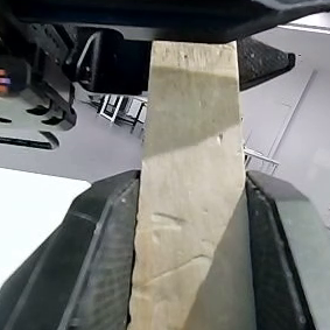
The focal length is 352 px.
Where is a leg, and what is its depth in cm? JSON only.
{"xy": [188, 300], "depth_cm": 7.9}
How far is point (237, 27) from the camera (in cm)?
9.2
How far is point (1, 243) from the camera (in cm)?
48.2
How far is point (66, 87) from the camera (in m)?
0.127
